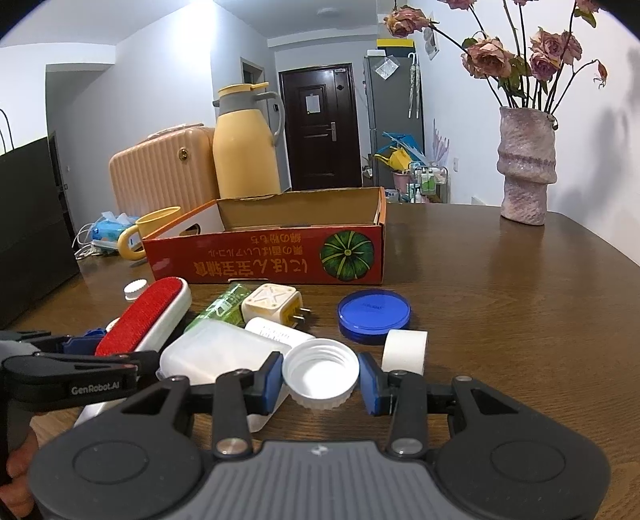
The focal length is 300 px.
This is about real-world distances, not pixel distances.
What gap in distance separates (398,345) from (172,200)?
0.635 meters

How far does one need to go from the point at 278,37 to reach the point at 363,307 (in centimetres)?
503.4

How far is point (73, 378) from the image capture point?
4.20 inches

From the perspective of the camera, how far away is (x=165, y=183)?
1.947ft

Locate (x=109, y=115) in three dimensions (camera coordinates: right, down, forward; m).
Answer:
(-2.525, -2.070, 2.415)

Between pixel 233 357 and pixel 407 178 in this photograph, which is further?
pixel 407 178

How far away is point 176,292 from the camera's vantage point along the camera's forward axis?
0.275 m

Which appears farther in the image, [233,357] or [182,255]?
[182,255]

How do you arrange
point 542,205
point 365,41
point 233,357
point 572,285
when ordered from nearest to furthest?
point 233,357 → point 572,285 → point 542,205 → point 365,41

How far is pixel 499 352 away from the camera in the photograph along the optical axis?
21.6 centimetres

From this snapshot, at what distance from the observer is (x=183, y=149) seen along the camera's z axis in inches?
21.70

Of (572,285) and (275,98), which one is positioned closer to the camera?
(572,285)

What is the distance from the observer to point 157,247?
361 mm

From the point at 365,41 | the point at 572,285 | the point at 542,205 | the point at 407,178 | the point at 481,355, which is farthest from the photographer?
the point at 365,41

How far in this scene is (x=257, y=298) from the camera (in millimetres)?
269

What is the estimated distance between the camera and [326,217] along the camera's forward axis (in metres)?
0.533

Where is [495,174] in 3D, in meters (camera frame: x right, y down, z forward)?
(0.774, -0.506, 1.085)

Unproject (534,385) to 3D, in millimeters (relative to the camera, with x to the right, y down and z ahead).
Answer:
(164, 74, 177)

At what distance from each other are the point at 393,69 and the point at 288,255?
3.041m

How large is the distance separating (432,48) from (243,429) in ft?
8.234

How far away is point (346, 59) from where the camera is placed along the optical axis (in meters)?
3.580

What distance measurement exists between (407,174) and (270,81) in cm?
306.1

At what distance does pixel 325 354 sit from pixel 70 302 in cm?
50.0
